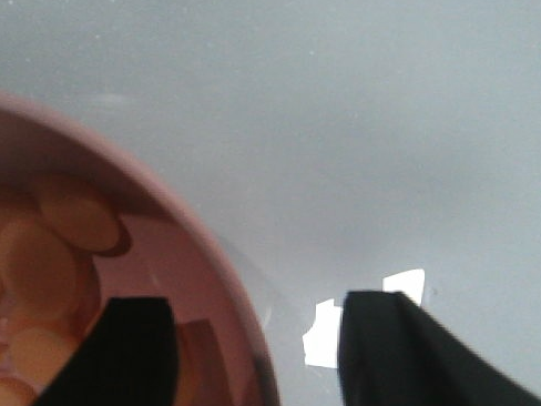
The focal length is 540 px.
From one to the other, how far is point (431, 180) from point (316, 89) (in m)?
0.044

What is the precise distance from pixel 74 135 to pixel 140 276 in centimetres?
4.6

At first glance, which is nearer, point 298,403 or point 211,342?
point 211,342

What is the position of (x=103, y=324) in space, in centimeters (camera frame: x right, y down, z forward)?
(-3.2, 2.3, 10.4)

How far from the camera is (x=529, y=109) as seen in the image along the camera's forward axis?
0.532 feet

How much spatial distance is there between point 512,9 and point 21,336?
16.5 centimetres

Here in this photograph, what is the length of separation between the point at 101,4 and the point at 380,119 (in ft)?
0.288

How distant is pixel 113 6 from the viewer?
6.11 inches

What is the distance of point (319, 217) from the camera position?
0.166 metres

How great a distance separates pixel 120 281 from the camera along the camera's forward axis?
158mm

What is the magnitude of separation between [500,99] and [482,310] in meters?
0.063

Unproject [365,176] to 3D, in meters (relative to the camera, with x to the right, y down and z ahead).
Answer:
(0.028, -0.008, 0.164)

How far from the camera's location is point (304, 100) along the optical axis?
0.161 m

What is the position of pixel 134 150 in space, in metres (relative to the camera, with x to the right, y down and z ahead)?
(-0.041, -0.016, 0.161)

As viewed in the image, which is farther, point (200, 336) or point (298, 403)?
point (298, 403)

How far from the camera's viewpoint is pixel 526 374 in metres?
0.175

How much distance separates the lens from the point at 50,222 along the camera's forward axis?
14.7cm

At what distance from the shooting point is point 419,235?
16.7 cm

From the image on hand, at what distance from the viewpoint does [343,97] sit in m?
0.161

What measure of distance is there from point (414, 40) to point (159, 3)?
74mm
